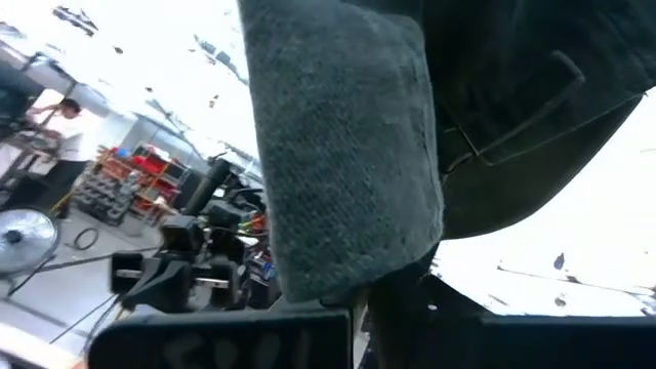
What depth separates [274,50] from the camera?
79 mm

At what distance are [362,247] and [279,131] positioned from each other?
0.110 feet

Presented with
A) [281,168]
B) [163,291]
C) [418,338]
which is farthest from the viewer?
[163,291]

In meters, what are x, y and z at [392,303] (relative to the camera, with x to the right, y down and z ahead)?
(0.013, 0.025, 0.070)

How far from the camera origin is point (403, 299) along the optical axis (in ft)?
0.21

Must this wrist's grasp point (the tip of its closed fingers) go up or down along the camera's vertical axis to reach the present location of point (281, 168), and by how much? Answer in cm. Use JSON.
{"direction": "up", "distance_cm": 2.3}

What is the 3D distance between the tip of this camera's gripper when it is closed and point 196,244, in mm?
440

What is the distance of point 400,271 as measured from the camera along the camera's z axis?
7.5cm

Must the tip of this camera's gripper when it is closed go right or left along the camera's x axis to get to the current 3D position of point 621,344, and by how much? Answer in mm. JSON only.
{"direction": "right", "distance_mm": 22}

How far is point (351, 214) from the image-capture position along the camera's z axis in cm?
7.8

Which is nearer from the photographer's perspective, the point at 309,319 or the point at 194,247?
the point at 309,319

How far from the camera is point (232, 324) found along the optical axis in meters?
0.04

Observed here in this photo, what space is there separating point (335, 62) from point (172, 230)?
0.47m

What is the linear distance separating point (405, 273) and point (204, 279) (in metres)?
0.45

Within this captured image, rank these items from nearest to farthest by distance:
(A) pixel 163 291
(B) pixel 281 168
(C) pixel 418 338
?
(C) pixel 418 338
(B) pixel 281 168
(A) pixel 163 291

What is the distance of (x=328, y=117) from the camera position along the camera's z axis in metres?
0.08

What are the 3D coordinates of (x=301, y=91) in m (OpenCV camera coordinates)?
(-0.007, -0.023, 0.079)

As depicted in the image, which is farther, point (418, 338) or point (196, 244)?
point (196, 244)

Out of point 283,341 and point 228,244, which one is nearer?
point 283,341

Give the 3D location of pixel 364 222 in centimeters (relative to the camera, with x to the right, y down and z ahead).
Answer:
(0.8, 0.9, 7.9)

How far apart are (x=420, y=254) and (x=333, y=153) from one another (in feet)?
0.11

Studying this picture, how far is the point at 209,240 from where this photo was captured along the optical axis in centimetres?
51.3

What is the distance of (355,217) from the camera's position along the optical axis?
7.8 centimetres

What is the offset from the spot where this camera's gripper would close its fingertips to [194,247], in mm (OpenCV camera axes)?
(-211, 70, 377)

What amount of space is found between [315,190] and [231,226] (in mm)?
501

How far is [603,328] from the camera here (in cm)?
3.6

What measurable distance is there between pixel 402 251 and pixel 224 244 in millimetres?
506
